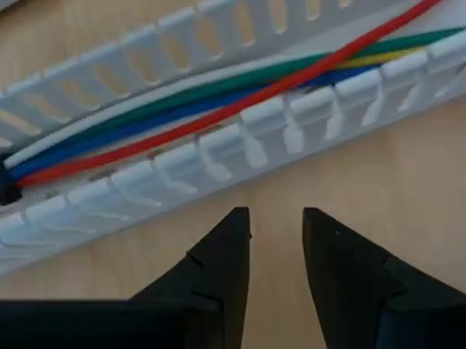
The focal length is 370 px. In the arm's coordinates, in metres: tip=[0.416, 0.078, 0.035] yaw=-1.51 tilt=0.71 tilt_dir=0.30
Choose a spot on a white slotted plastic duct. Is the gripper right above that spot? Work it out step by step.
White slotted plastic duct: pixel (256, 133)
Spot straight below the gripper: (291, 237)
Offset right in the picture ~ -0.005 m
Offset up in the picture ~ 0.023 m
Picture right, in the arm's axes = (cos(yaw), sin(yaw)) = (cos(-1.51), sin(-1.51)) = (0.061, -0.998)
Picture up, in the arm's axes = (-sin(yaw), cos(yaw)) = (0.998, 0.061)
Move = offset right * picture right + offset up * picture up = -0.005 * (0.061, -0.998) + 0.023 * (0.998, 0.061) = (0.023, 0.006) m
Goal = tip + move = (0.416, 0.078) + (0.023, 0.006) = (0.439, 0.084) m
Length of the move = sqrt(0.023**2 + 0.006**2) = 0.024 m
Lined up (within 0.02 m)? 0.024 >= 0.02, so no
